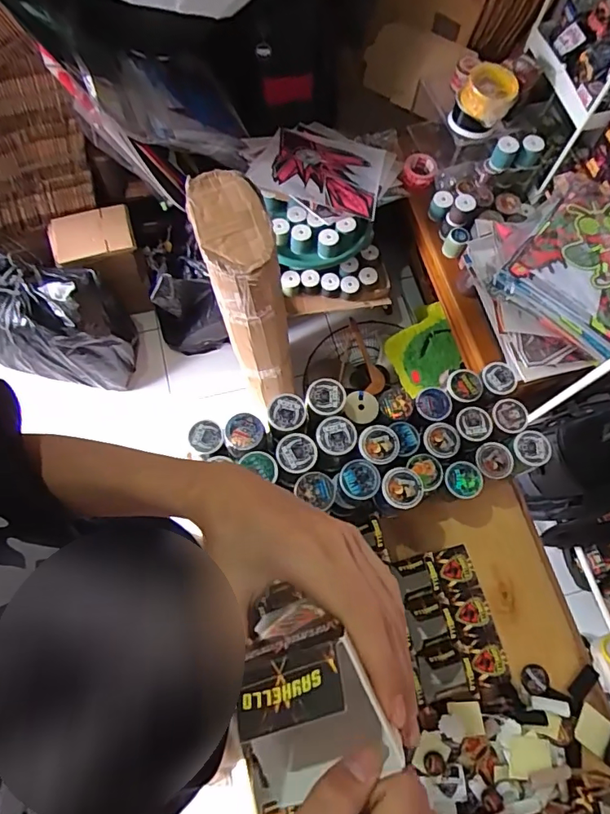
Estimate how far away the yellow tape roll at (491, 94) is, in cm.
129.2
